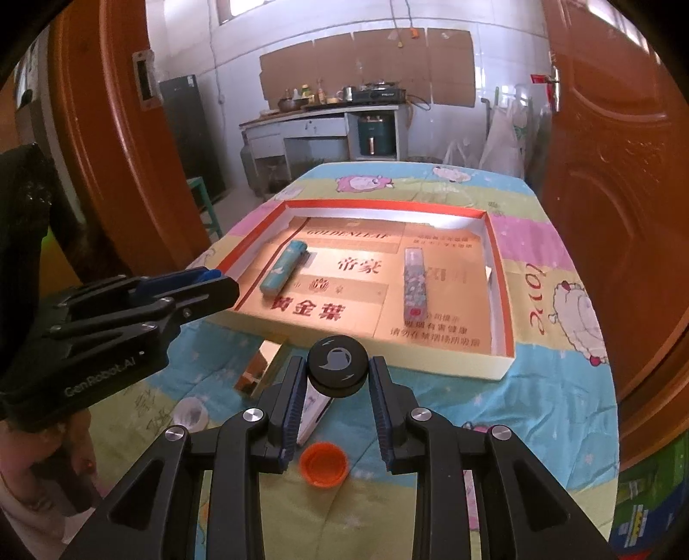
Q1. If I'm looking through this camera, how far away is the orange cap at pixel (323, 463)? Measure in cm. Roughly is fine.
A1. 14 centimeters

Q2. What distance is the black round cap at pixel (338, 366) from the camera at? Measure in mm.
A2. 119 millimeters

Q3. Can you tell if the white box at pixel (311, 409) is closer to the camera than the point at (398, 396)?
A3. no

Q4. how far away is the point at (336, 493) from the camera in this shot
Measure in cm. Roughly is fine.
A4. 13 centimeters

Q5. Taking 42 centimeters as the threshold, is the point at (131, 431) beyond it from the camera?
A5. no

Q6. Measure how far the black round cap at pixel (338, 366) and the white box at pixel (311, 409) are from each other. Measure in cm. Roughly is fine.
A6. 7 centimeters

